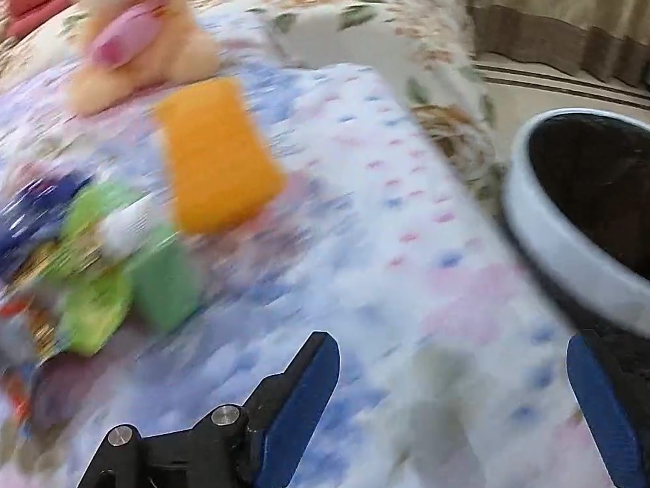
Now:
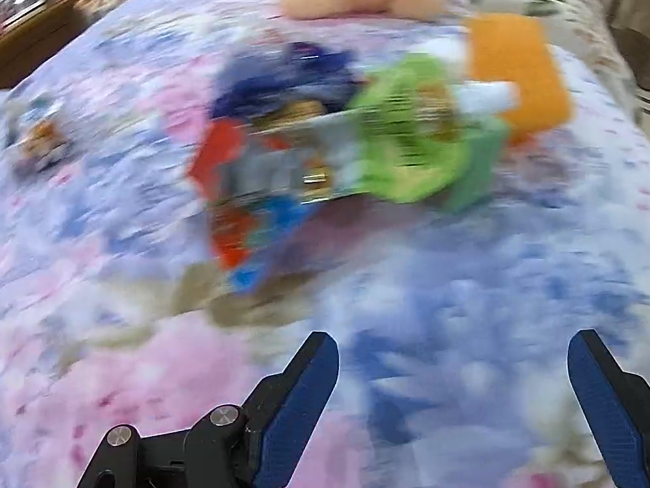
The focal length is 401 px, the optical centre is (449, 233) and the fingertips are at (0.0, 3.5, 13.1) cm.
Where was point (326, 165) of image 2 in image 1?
[50, 318]
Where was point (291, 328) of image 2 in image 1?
[60, 472]
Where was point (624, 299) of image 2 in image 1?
[346, 407]
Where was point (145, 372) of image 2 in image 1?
out of view
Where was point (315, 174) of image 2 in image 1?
[41, 331]
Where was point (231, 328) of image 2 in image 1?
[30, 475]
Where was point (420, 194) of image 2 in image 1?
[105, 338]
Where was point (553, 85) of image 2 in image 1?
[249, 158]
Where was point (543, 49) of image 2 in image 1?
[233, 114]
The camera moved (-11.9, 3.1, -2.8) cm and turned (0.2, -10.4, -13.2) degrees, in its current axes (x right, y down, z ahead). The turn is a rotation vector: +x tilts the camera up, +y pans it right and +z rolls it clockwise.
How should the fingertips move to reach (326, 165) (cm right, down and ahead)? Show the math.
Same point in image 1: (50, 318)
Lens distortion: too large to triangulate
Depth by eye ≈ 17.8 cm
Right of the camera ≈ -5.7 cm
Down from the camera ≈ -3.1 cm
Offset = (right, down, depth) - fingertips = (-5.7, -3.1, 17.8) - (0.0, 3.5, 13.1) = (-5.7, -6.6, 4.7) cm
Between the fingers? no
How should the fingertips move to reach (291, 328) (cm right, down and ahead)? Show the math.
Same point in image 1: (60, 472)
Lens distortion: too large to triangulate
Depth by eye ≈ 15.1 cm
Right of the camera ≈ -6.4 cm
Down from the camera ≈ 3.8 cm
Offset = (right, down, depth) - fingertips = (-6.4, 3.8, 15.1) - (0.0, 3.5, 13.1) = (-6.4, 0.3, 2.0) cm
Between the fingers? no
